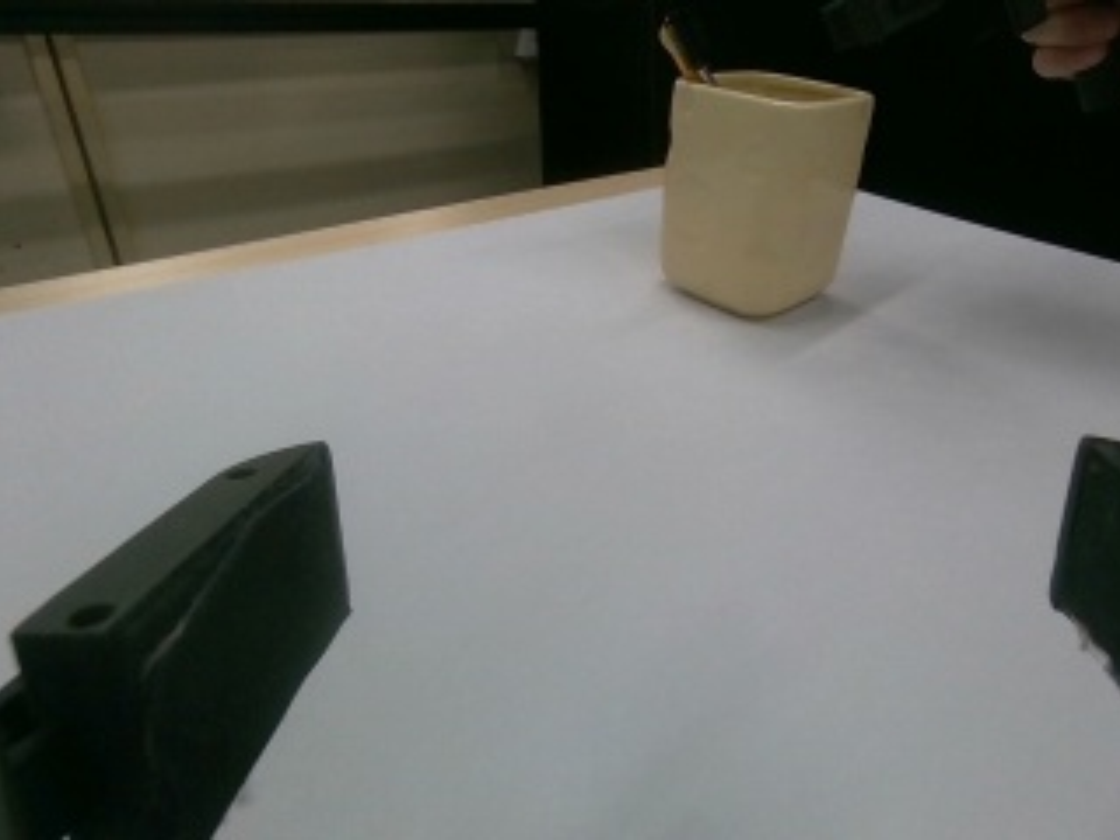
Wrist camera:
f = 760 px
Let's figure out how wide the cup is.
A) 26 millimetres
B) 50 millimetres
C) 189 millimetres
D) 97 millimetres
D
